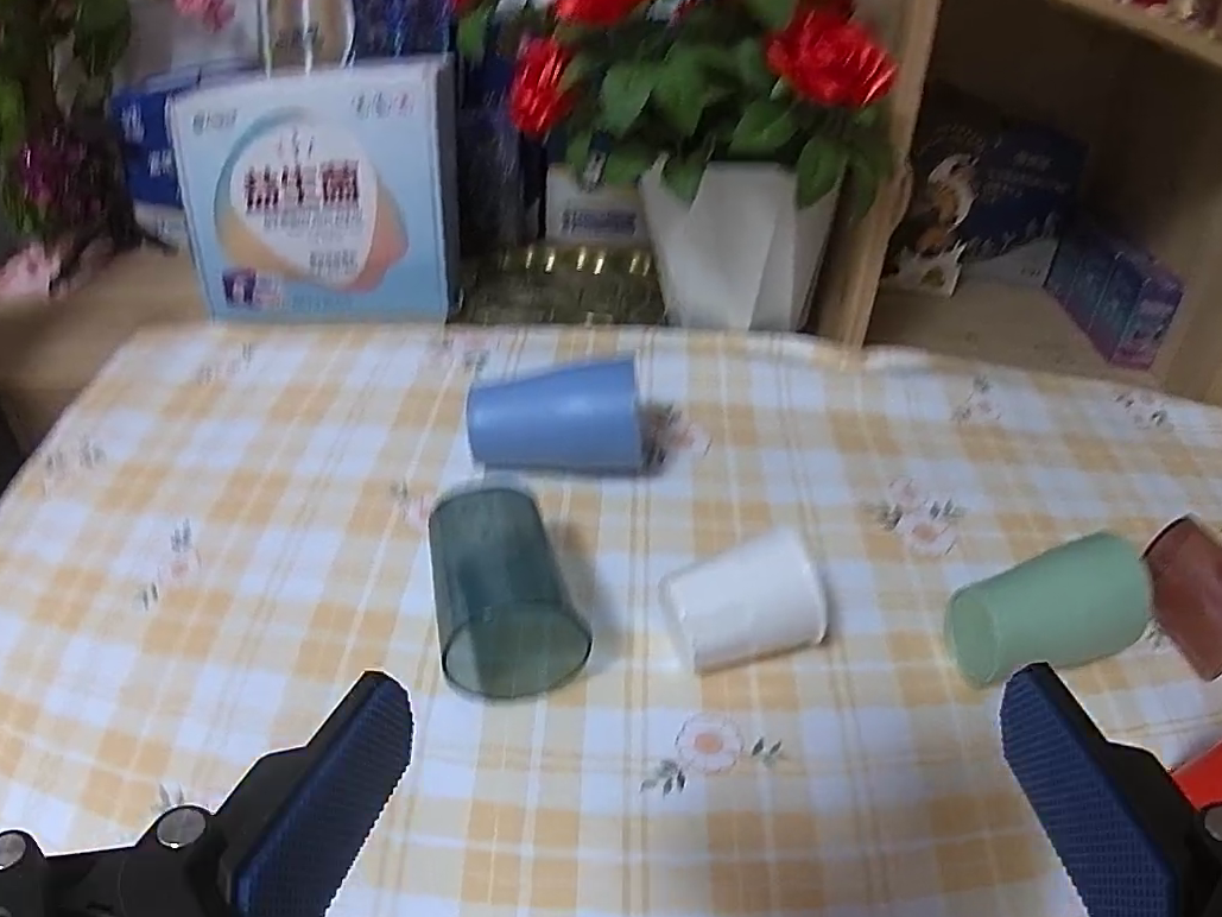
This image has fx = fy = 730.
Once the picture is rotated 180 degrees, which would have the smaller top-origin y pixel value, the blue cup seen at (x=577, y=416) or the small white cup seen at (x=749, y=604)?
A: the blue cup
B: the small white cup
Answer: B
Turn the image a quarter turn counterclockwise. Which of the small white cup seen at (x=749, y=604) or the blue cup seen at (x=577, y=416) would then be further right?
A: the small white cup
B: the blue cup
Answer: A
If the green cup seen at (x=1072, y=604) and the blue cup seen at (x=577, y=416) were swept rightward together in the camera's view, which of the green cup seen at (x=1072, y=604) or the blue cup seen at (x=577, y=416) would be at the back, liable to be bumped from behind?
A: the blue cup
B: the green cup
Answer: A
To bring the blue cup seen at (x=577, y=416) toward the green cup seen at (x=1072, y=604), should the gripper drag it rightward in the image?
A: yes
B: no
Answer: A
